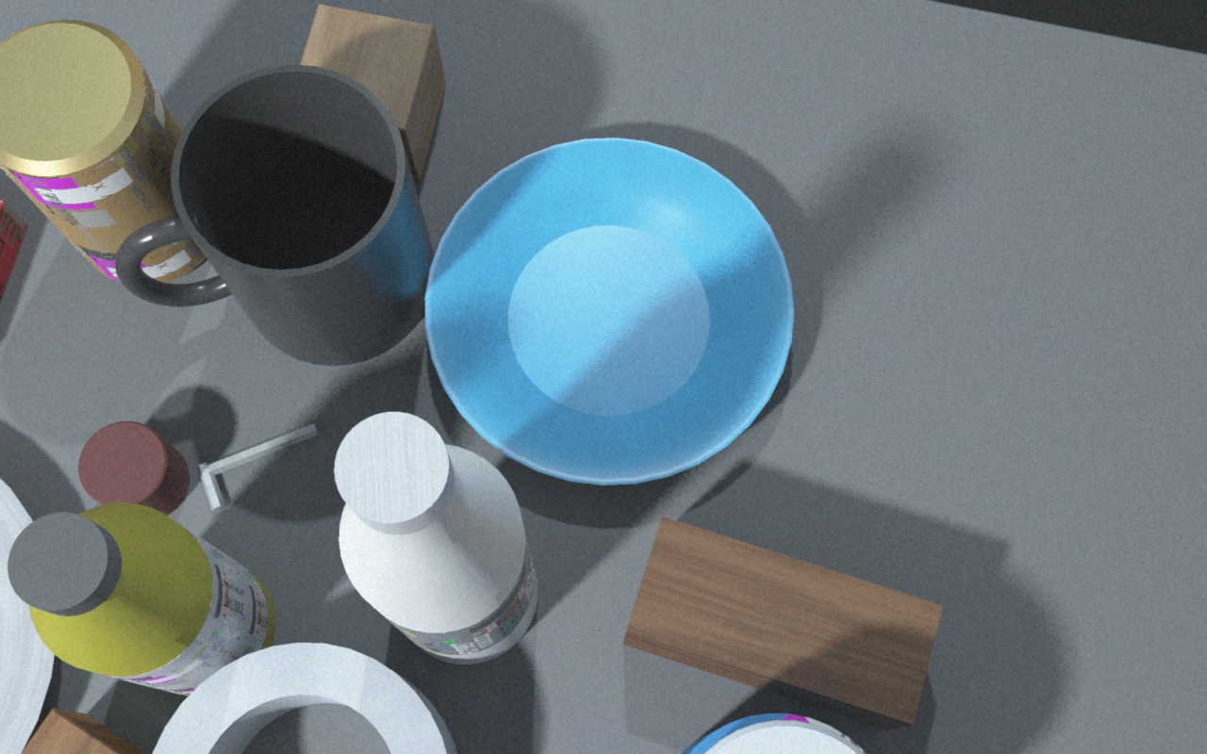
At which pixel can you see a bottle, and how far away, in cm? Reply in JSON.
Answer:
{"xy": [434, 539], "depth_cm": 38.8}

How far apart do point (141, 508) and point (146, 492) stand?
94mm

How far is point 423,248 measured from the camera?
1.903 feet

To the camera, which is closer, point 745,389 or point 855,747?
point 855,747

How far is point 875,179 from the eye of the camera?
63.8 centimetres

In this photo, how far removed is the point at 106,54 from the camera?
0.52m

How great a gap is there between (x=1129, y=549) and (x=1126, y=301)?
4.49 inches

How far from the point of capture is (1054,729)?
0.56 metres

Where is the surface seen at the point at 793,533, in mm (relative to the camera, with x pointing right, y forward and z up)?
(82, 588, -68)

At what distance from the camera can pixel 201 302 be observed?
23.14 inches

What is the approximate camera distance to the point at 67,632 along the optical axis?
1.433 ft

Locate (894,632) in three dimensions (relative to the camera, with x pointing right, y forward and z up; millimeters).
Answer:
(112, 527, -99)

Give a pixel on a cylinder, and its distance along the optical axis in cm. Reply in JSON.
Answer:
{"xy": [133, 467], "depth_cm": 55.9}

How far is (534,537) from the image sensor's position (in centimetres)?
58.7

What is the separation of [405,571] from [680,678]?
19.5 centimetres

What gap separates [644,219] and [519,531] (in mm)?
221

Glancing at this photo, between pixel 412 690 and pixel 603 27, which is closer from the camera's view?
pixel 412 690

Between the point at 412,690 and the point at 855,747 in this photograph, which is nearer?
the point at 855,747

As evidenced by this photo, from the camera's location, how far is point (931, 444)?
0.60m
